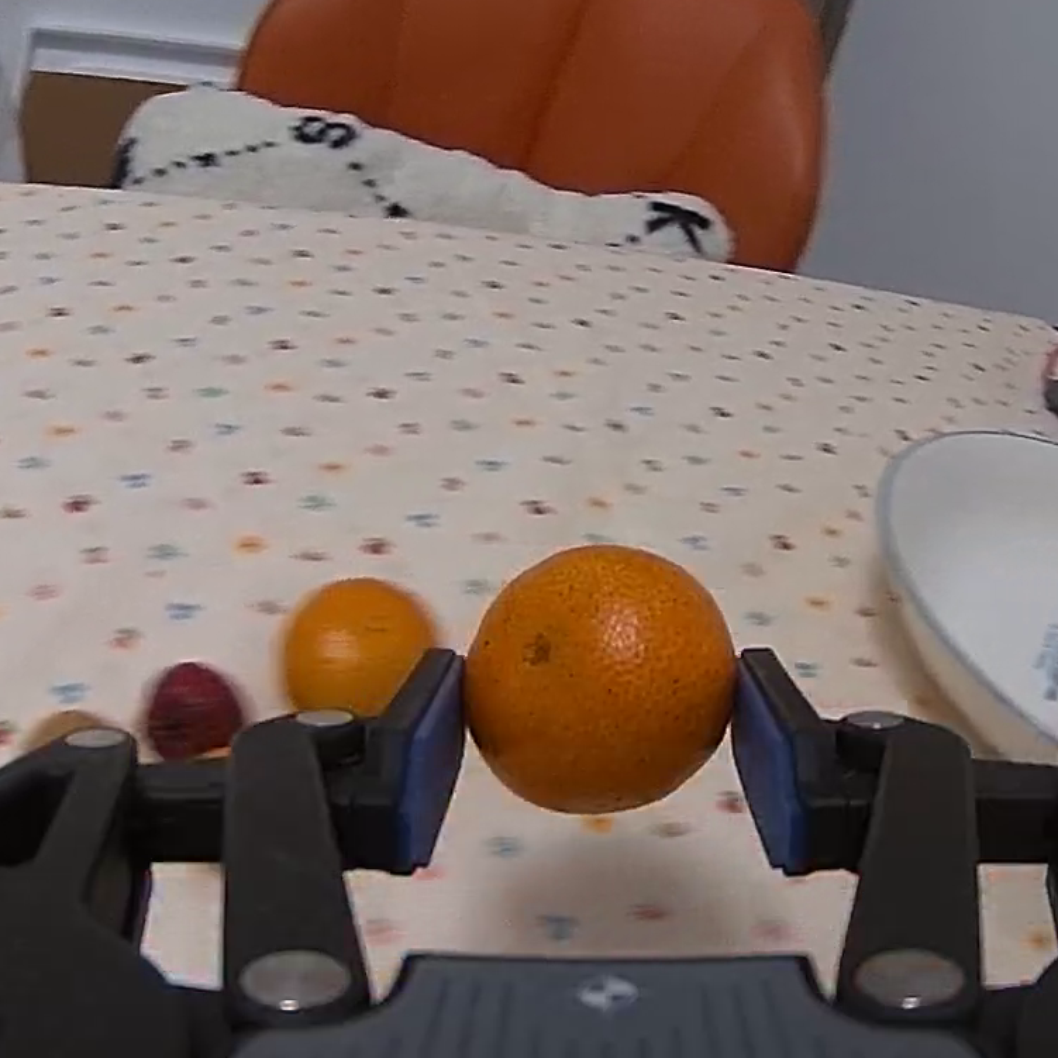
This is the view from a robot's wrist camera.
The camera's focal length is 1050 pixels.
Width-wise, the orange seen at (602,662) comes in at 1.5 in.
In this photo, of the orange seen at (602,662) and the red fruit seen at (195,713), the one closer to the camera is the orange.
